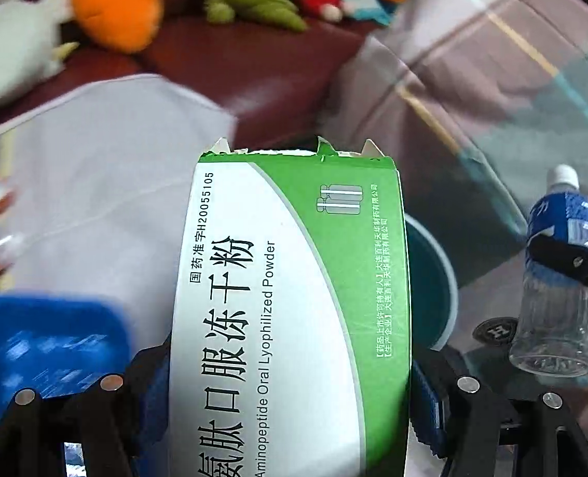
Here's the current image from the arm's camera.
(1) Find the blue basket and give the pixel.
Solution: (43, 360)
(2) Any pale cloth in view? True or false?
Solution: True
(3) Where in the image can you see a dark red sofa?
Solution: (256, 65)
